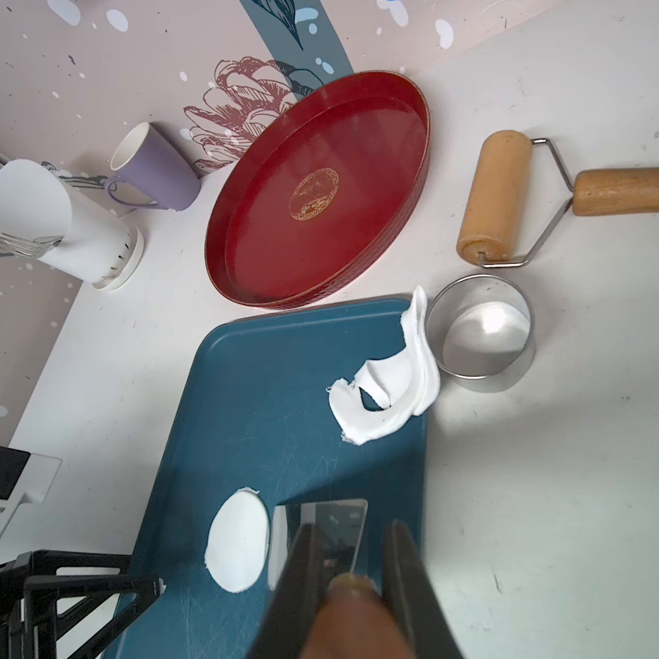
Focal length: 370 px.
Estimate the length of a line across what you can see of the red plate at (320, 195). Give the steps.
Actual size ≈ 29.8 cm
Edge pixels: (231, 299), (413, 84)
Apparent size = sqrt((413 - 231)^2 + (299 - 84)^2) = 282 px
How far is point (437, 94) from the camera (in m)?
0.410
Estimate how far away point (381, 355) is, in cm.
30.3
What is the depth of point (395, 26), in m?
0.425
